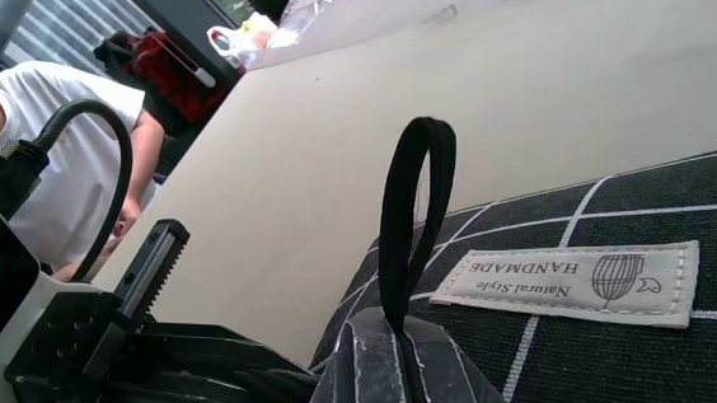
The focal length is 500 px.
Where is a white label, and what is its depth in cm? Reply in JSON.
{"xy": [633, 285], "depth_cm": 11.0}
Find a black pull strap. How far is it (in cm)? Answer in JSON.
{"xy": [416, 141], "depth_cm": 8.5}
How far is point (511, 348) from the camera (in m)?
0.12
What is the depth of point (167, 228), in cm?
18.6
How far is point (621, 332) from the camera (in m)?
0.10
